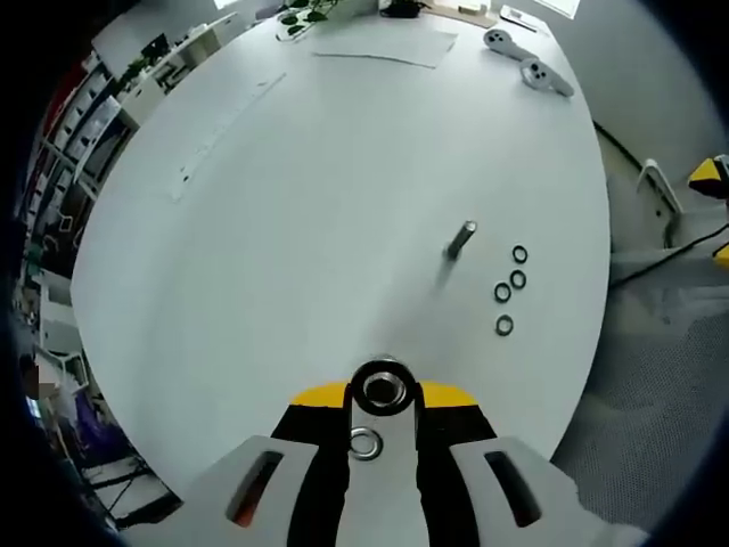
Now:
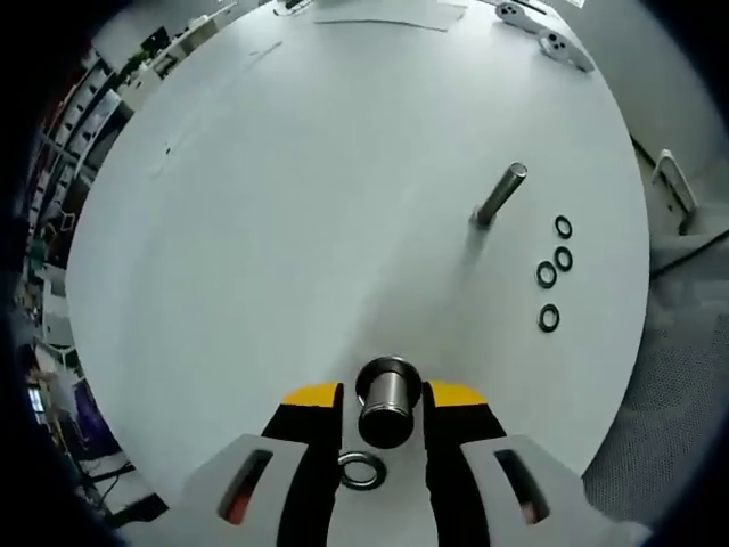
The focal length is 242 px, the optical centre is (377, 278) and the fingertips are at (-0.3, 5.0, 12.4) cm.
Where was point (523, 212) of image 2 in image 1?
[486, 242]
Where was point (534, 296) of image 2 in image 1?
[491, 309]
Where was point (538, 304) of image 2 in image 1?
[494, 315]
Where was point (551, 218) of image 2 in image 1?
[509, 247]
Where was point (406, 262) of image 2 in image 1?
[395, 285]
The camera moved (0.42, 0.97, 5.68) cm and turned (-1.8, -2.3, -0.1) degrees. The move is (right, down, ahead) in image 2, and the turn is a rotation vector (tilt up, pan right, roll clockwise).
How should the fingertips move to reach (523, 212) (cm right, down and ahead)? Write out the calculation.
Match in image 1: (486, 242)
Lens distortion: too large to triangulate
Estimated depth ≈ 14.7 cm
Right of the camera ≈ 10.5 cm
Down from the camera ≈ -4.7 cm
Offset = (right, down, depth) − fingertips = (10.5, -4.7, 14.7) − (-0.3, 5.0, 12.4) = (10.8, -9.7, 2.3) cm
Would the fingertips close on that exact spot? no
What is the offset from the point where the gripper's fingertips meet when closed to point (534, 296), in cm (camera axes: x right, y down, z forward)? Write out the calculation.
Match in image 1: (491, 309)
Lens distortion: too large to triangulate
Estimated depth ≈ 13.7 cm
Right of the camera ≈ 10.5 cm
Down from the camera ≈ 1.2 cm
Offset = (right, down, depth) − fingertips = (10.5, 1.2, 13.7) − (-0.3, 5.0, 12.4) = (10.8, -3.8, 1.3) cm
Would the fingertips close on that exact spot? no
